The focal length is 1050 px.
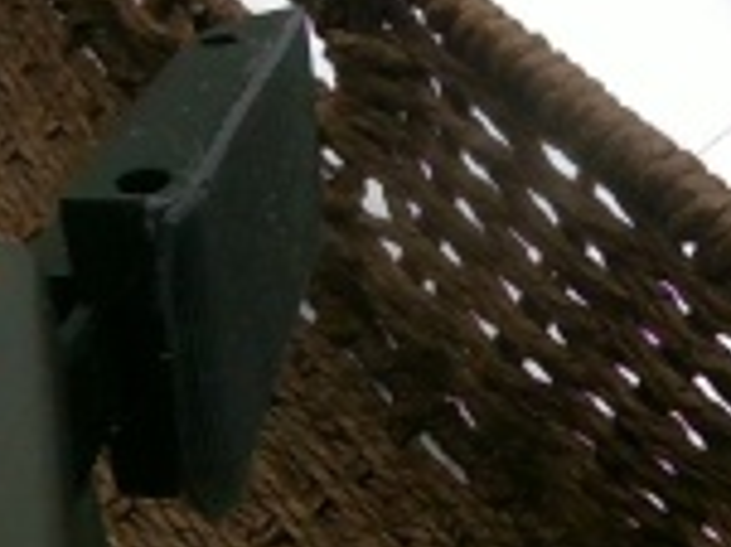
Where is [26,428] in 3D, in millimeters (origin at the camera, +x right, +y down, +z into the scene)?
(-19, 9, 67)

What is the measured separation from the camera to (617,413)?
0.17 metres

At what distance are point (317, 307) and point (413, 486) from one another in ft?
0.16

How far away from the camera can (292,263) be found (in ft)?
0.35

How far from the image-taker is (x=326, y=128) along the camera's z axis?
0.21m

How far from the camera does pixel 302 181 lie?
0.11 m

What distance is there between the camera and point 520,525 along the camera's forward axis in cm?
22.5

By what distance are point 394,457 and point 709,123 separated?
13.9 centimetres

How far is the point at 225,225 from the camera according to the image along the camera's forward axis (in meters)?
0.09

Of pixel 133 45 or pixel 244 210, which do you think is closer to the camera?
pixel 244 210

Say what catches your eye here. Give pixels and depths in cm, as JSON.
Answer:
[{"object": "basket wall", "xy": [617, 302], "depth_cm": 15.9}]

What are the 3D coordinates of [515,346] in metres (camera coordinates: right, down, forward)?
(0.027, 0.013, 0.187)

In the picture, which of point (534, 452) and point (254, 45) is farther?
point (534, 452)

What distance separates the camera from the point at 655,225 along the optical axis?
0.14m

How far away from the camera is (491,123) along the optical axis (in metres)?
0.17

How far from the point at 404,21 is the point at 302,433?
0.340ft

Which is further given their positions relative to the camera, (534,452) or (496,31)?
(534,452)
